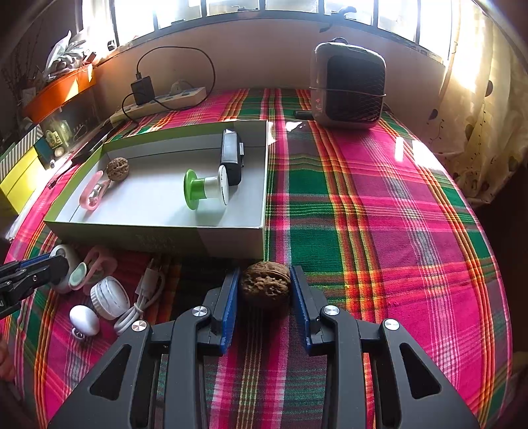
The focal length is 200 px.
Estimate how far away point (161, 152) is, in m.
0.230
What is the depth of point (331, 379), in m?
0.049
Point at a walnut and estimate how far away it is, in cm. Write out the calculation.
Position in the image: (264, 282)
Edge pixels: (239, 282), (289, 287)
Apparent size = √((289 - 239)² + (287 - 282)²) = 50 px
Actual size ≈ 2.7 cm
Depth = focal length · actual size / apparent size = 200 · 2.7 / 50 = 10.8 cm
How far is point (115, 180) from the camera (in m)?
0.195
